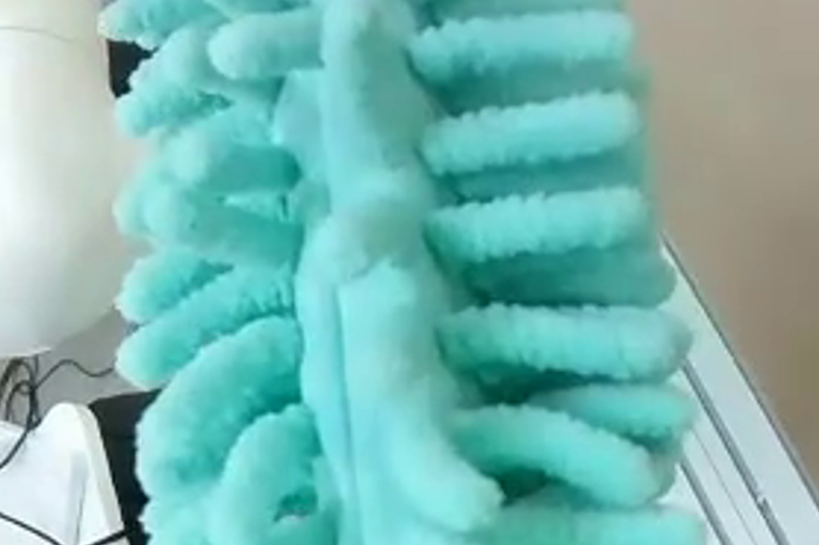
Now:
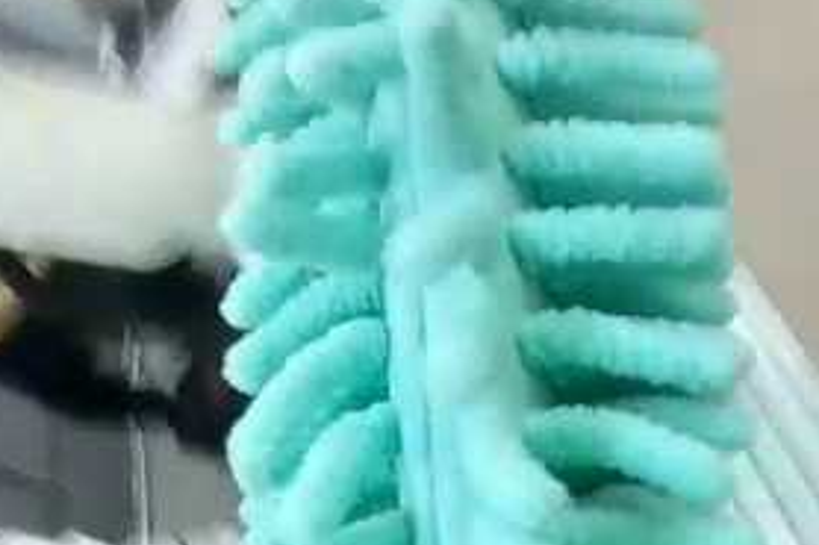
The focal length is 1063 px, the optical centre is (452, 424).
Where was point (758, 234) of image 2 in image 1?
[653, 122]
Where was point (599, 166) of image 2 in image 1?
moved
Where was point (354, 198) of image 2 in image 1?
moved
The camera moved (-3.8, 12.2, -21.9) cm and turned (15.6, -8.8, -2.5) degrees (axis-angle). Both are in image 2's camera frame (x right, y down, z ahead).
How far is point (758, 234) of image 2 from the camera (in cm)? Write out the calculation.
Same point in image 1: (653, 122)
Lens distortion: too large to triangulate
Estimated depth ~ 68.2 cm
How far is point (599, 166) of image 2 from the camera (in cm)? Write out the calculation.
Same point in image 1: it moved, so can't triangulate
Estimated depth ~ 11.8 cm
